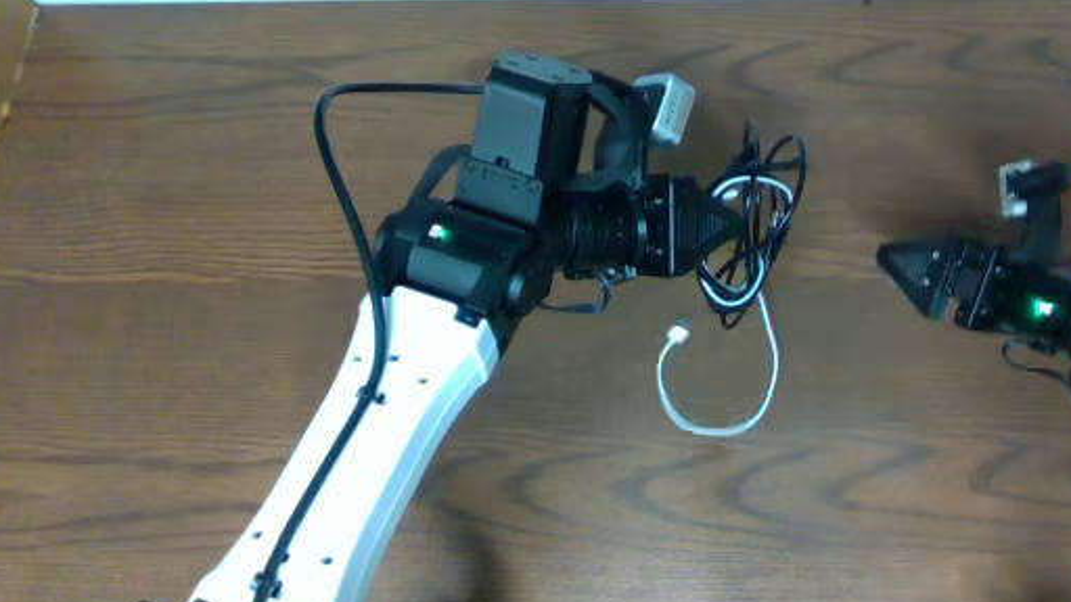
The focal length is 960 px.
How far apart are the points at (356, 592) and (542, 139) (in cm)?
25.1
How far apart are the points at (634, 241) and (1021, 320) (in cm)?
30.0
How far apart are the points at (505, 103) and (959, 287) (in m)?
0.38
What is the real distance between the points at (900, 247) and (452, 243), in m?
0.40
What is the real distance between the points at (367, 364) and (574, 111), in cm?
18.2
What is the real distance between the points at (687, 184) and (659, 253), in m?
0.05
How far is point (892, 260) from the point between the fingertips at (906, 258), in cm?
4.4
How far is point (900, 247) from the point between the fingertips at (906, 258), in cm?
4.6
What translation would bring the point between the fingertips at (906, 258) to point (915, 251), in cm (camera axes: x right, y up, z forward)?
-0.8, 0.0, -5.6
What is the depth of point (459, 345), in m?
0.47
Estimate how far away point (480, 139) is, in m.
0.52
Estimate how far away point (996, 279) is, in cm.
70.2
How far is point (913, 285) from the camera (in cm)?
73.5
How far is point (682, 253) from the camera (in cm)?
59.8
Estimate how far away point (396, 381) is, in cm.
45.5
